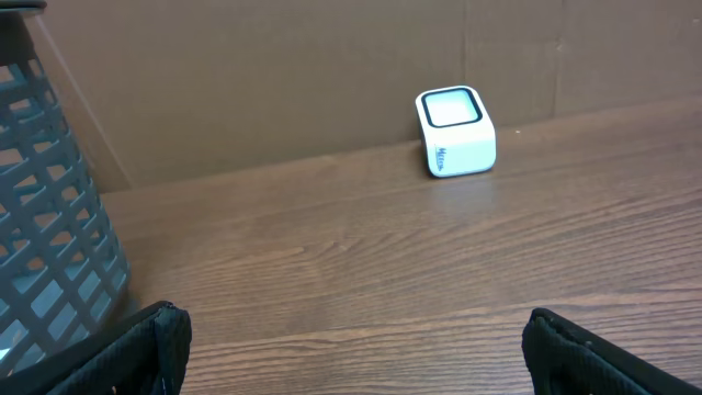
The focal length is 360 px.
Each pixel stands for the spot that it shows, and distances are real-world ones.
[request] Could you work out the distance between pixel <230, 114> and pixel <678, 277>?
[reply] 0.625 meters.
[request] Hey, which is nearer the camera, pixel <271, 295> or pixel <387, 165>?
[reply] Pixel <271, 295>.
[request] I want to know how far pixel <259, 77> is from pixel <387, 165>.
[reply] 0.260 meters.
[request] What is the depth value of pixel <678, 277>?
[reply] 0.285 meters.
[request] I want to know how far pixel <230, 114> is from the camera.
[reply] 0.627 meters.
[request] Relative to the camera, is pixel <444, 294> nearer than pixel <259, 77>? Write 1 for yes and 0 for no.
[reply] 1
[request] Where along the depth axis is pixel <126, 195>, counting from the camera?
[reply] 0.637 meters.
